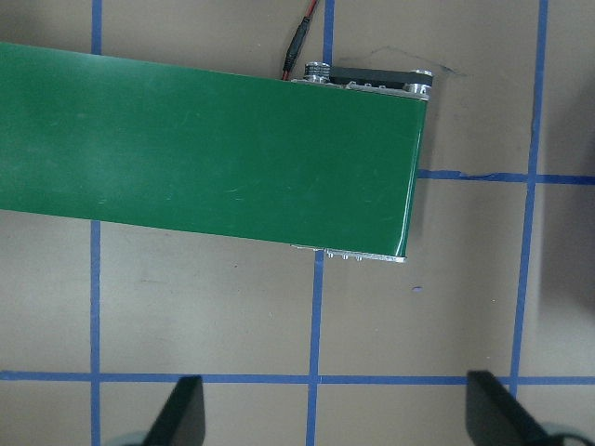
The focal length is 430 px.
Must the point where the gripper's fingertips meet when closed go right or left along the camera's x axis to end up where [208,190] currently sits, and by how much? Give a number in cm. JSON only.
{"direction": "left", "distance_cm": 10.0}

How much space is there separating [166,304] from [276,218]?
17.4cm

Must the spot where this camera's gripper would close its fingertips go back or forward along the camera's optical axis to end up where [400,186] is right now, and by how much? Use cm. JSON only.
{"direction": "forward", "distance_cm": 25.4}

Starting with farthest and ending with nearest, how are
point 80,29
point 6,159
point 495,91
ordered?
point 495,91, point 80,29, point 6,159

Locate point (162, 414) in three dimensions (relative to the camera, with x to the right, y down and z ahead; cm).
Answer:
(-3.9, 5.4, 11.8)

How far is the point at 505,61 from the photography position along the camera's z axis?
1.574 feet

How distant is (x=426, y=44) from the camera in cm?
47.3

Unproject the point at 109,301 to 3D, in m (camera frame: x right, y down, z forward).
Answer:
(-0.215, 0.091, 0.477)

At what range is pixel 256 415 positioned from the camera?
1.637ft

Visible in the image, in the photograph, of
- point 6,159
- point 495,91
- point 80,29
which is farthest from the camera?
point 495,91

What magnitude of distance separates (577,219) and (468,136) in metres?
0.166

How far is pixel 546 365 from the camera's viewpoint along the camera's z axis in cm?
51.6

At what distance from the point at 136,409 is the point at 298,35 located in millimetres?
454

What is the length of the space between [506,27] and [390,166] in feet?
0.742

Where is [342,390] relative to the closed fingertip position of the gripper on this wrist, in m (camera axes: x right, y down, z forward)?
(0.035, 0.140, 0.343)

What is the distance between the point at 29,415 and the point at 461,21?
2.152 ft

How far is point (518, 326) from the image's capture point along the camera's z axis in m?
0.509

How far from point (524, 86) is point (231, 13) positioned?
335 millimetres

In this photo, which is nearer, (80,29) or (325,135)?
(325,135)

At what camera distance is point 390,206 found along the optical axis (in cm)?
41.4

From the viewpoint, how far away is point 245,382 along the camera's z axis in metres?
0.495

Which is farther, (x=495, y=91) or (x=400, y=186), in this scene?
(x=495, y=91)

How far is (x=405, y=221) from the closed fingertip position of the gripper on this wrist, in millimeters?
277

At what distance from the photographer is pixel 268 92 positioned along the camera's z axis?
39.9 cm

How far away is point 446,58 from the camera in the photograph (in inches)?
18.72

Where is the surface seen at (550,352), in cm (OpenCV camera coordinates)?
(29.8, 16.0, 51.5)

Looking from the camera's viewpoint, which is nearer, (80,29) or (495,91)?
(80,29)
